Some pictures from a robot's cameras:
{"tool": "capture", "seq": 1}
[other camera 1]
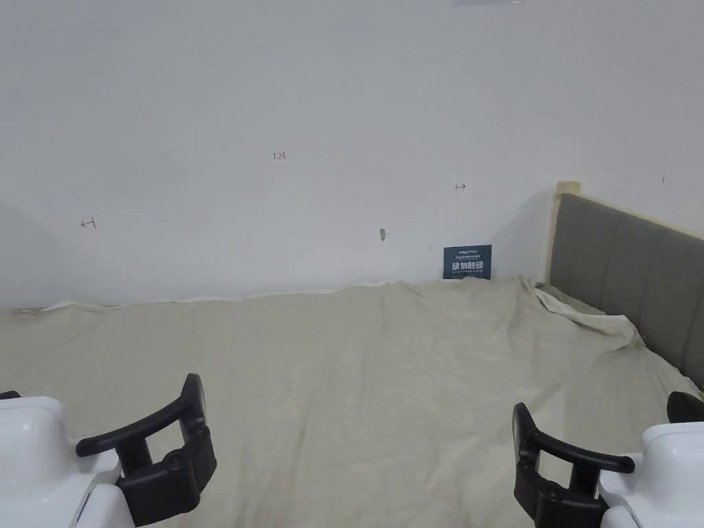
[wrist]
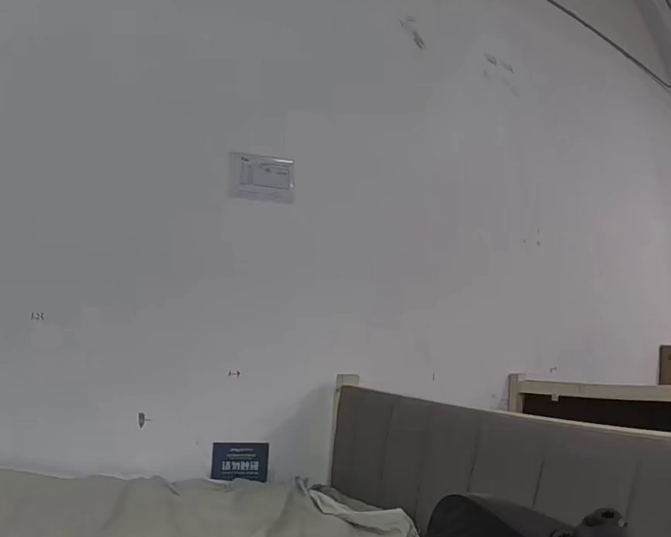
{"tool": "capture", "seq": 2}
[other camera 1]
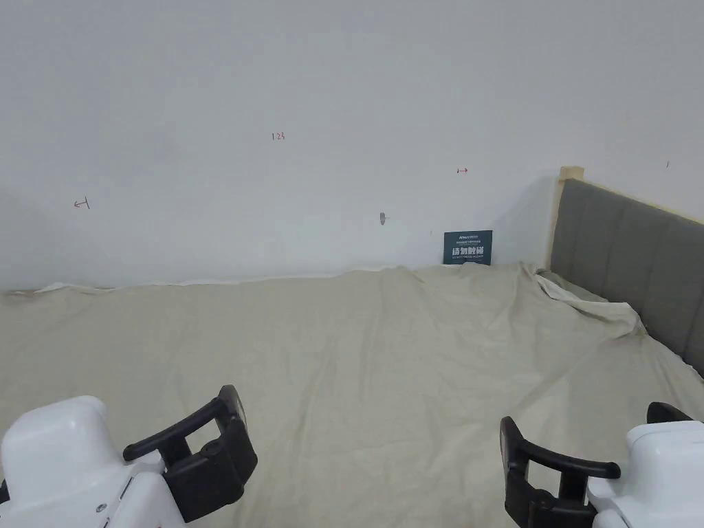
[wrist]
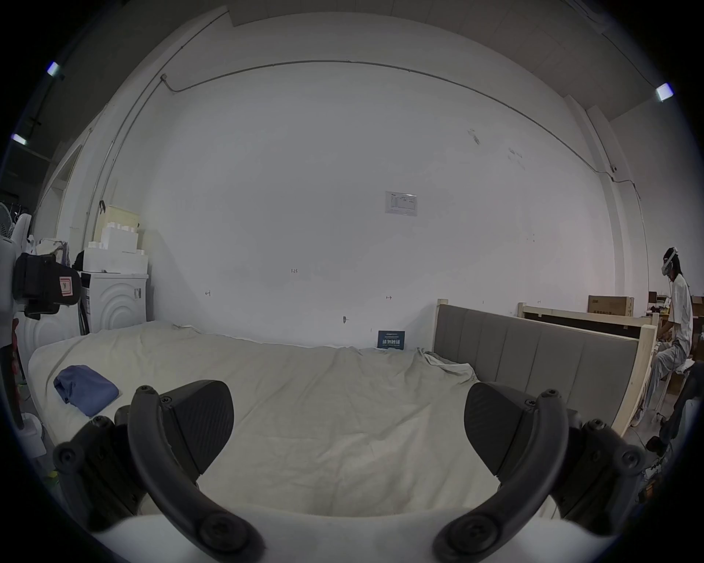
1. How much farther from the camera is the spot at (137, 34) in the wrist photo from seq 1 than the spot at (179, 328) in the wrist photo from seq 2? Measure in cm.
28.1 centimeters
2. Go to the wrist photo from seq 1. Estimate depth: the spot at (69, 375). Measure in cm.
107.0 centimeters
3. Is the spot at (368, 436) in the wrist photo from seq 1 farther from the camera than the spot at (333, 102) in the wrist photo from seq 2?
no
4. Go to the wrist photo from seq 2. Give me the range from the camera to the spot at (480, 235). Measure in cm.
137.4 centimeters
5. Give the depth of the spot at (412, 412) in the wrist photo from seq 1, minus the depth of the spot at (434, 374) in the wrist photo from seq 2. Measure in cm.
14.9 centimeters
